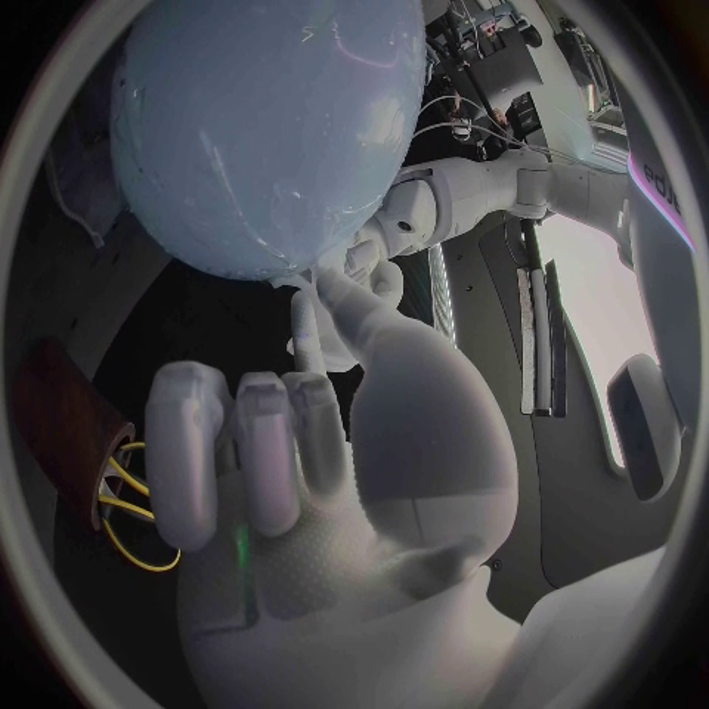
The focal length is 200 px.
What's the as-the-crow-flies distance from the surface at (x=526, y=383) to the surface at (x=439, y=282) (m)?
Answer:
approximately 1.957 meters
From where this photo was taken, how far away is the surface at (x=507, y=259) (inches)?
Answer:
approximately 61.8 inches
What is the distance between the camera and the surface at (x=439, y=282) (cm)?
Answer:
approximately 215.1 centimeters
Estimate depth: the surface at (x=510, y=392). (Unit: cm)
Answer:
approximately 118.7 centimeters
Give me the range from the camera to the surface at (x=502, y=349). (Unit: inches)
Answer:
approximately 52.9 inches
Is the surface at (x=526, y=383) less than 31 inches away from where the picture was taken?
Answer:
yes
